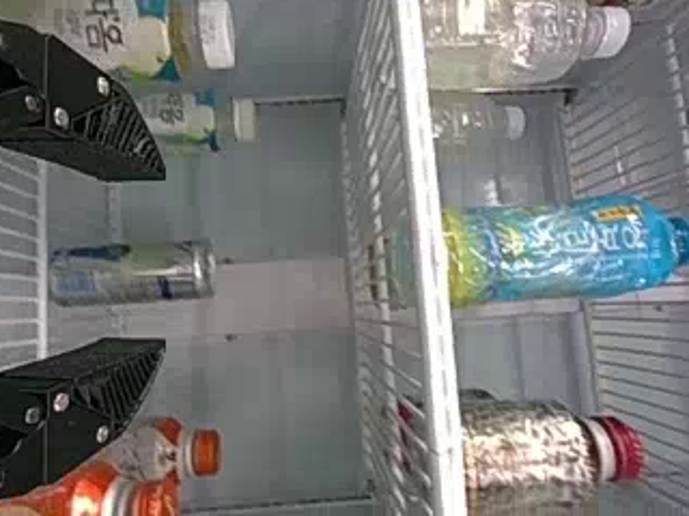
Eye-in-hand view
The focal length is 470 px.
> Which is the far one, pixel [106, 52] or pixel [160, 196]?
pixel [160, 196]
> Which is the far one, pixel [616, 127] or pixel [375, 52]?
pixel [616, 127]
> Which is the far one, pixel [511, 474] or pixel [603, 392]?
pixel [603, 392]
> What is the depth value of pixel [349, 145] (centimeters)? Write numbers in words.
fifty-three centimetres
